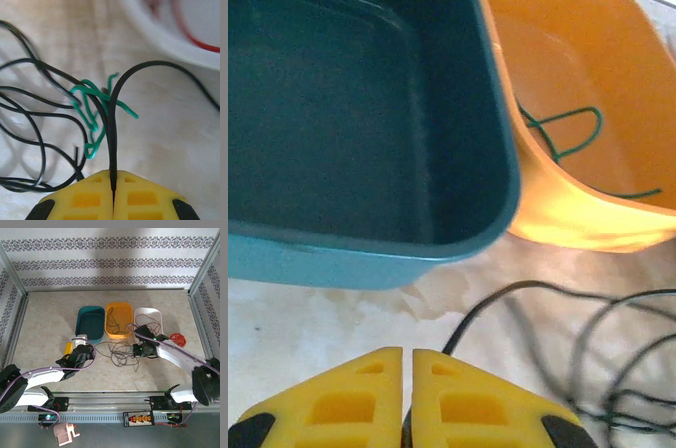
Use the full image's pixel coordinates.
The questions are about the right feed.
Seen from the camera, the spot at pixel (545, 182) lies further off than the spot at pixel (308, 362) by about thirty-two millimetres.
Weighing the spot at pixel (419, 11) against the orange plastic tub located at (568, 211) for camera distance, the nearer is the orange plastic tub located at (568, 211).
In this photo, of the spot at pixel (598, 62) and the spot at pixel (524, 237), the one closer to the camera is the spot at pixel (524, 237).
